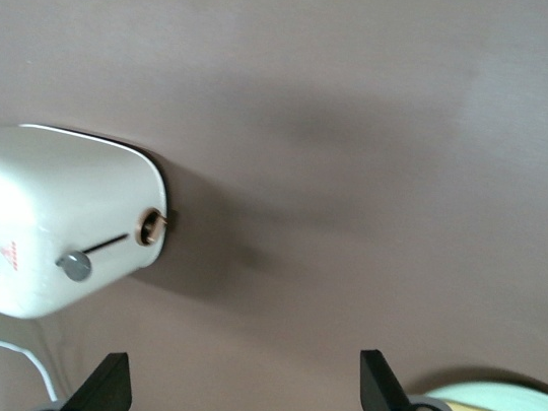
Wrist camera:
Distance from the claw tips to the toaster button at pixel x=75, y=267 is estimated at 8 in.
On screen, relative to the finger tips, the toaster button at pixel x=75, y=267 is higher.
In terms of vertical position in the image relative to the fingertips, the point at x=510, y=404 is further down.
